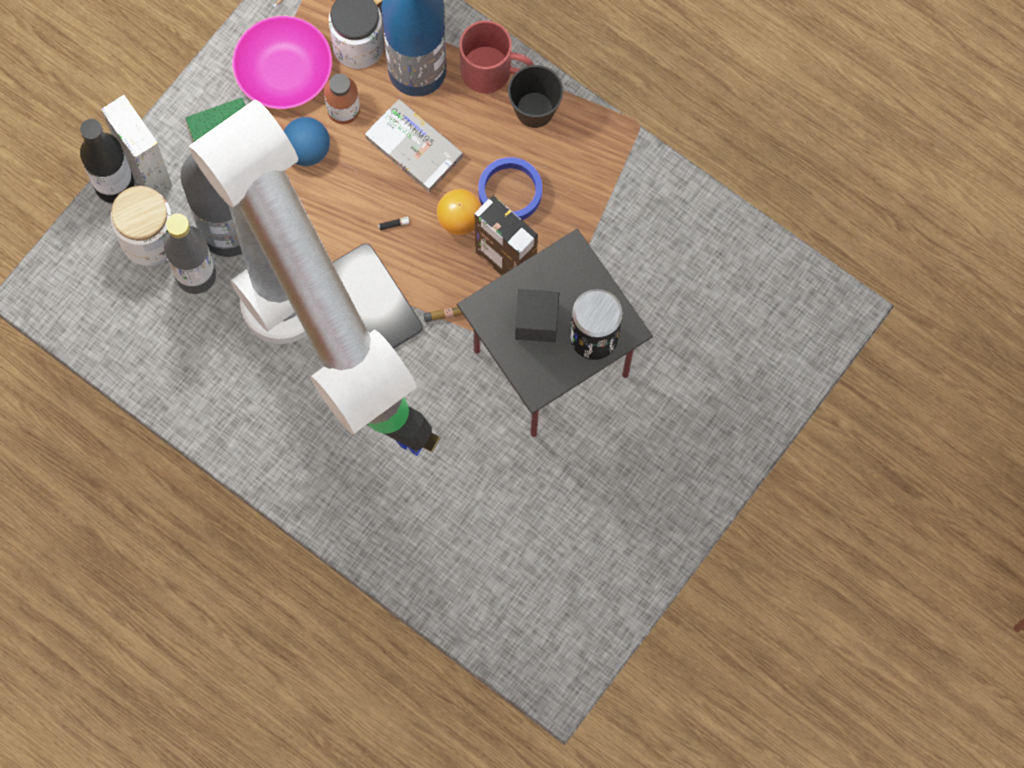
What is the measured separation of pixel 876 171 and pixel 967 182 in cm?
15.9

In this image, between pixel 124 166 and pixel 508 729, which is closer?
pixel 124 166

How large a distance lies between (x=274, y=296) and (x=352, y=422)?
0.49 m

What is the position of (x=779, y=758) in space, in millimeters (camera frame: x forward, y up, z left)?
(4194, -614, -438)

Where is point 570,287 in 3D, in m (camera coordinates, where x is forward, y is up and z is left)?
(3.520, 0.133, -0.080)

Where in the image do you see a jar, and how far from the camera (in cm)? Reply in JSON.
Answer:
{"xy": [356, 32], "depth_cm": 372.3}

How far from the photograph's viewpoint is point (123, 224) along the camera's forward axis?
11.941ft

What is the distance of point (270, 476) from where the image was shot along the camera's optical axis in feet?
12.05

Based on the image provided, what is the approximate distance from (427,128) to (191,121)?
34.9 cm

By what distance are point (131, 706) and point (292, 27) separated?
45.97 inches

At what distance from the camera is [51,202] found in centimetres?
443.3

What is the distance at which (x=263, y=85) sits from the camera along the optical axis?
3.82 metres

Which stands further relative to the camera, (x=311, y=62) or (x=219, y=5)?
(x=219, y=5)

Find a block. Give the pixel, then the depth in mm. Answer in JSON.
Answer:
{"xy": [537, 315], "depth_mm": 3451}

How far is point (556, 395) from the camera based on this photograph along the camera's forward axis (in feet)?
11.42

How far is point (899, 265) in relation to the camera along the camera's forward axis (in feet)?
14.49

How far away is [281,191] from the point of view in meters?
3.09

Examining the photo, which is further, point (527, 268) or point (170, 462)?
point (170, 462)

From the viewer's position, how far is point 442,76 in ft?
12.49
